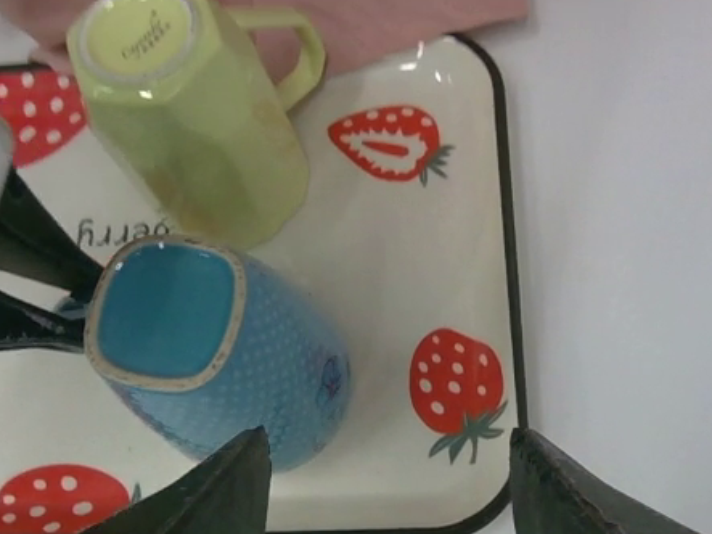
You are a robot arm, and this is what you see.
### If y coordinates were measured upward from the bottom edge of the photo, which of the handle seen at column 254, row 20 or the blue mug would have the larger y?
The handle

### Viewing the camera frame correctly, on which side of the gripper is the handle, left or right?
Left

### If you swept your eyes up from the bottom edge of the picture, which of the handle or the blue mug would you come to first?
The blue mug

### Annotating this image, I draw a line starting at the blue mug and ending at the gripper. Does it head right or left?
Right

### Would turning the camera left swing it away from or toward the blue mug?
Toward

